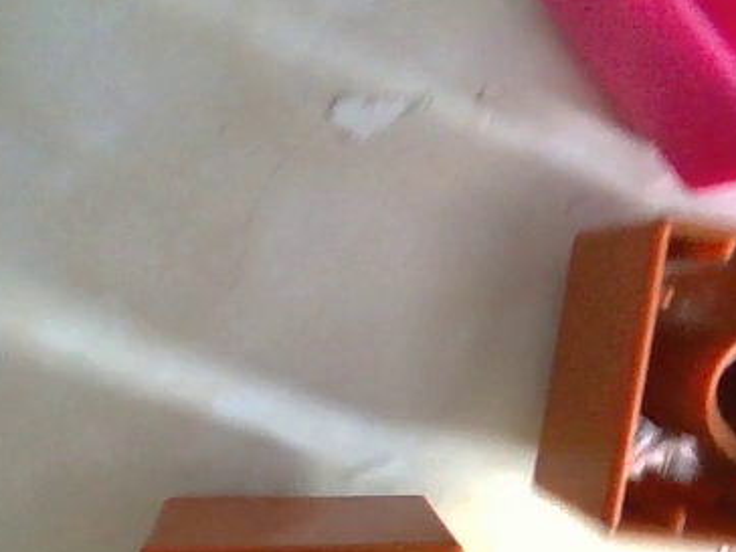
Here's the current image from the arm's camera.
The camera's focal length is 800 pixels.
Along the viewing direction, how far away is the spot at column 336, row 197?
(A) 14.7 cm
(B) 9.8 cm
(B) 9.8 cm
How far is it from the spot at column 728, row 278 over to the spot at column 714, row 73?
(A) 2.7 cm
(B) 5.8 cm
(A) 2.7 cm
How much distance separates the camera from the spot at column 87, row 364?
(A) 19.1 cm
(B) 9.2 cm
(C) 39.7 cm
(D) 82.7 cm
(B) 9.2 cm
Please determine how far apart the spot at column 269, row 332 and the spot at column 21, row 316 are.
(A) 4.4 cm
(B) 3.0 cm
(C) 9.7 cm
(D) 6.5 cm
(B) 3.0 cm
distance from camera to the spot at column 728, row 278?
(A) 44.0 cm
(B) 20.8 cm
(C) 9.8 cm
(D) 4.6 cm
(C) 9.8 cm
